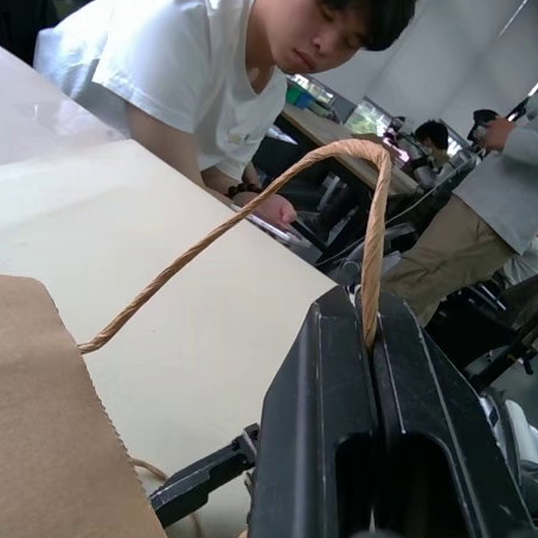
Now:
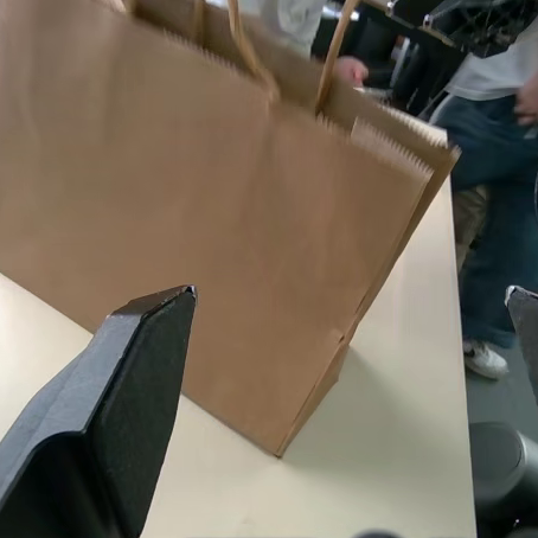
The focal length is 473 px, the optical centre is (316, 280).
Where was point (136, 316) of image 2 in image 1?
on the gripper
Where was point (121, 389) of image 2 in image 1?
on the gripper
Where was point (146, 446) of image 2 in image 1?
on the gripper
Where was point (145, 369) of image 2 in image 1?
on the gripper
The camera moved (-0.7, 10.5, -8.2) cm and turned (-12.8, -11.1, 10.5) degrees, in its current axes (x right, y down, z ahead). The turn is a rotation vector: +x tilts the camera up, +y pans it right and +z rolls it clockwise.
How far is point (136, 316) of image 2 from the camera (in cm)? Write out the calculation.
Same point in image 1: it moves with the camera, so can't triangulate
Depth by eye ≈ 7.7 cm
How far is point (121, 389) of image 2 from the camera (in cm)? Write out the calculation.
Same point in image 1: it moves with the camera, so can't triangulate
Depth by eye ≈ 6.5 cm
